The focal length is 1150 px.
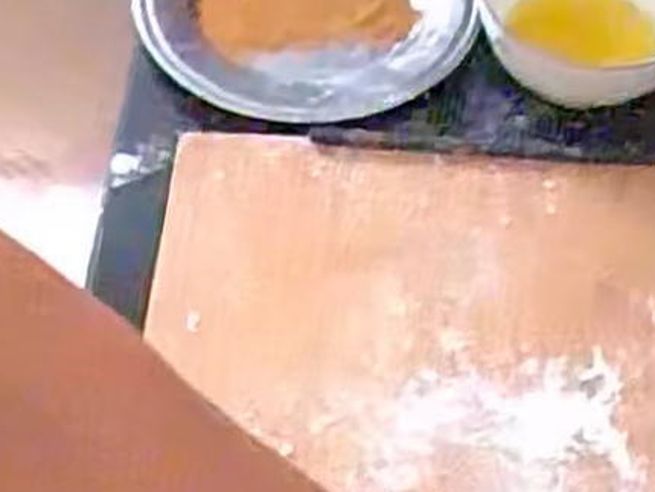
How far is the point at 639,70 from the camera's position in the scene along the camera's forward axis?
0.628 m

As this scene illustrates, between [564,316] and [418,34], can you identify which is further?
[418,34]

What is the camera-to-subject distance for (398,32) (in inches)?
28.19

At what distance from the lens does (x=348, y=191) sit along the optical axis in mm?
618

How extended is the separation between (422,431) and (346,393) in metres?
0.041

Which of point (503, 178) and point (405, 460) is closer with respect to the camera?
point (405, 460)

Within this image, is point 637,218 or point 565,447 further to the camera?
point 637,218

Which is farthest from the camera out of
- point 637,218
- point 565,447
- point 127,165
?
point 127,165

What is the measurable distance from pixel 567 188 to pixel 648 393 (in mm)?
130

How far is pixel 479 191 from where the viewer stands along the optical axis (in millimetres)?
615

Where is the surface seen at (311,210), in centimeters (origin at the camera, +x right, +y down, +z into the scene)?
(-0.8, -1.8, 60.8)

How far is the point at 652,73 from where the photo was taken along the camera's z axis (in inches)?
24.72

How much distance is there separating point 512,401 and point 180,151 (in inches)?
8.97

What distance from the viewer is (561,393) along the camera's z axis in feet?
1.815

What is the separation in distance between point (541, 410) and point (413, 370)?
0.064 metres

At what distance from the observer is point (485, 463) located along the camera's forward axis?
52.6cm

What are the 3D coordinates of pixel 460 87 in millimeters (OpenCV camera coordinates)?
(78, -93, 679)

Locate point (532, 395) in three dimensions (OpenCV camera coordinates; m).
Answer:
(0.099, 0.072, 0.554)

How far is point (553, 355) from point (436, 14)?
0.258 metres

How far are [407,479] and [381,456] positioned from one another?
18 millimetres

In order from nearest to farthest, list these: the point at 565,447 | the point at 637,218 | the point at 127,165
the point at 565,447
the point at 637,218
the point at 127,165

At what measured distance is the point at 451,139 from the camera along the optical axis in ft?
2.126

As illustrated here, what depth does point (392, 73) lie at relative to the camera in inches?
27.26
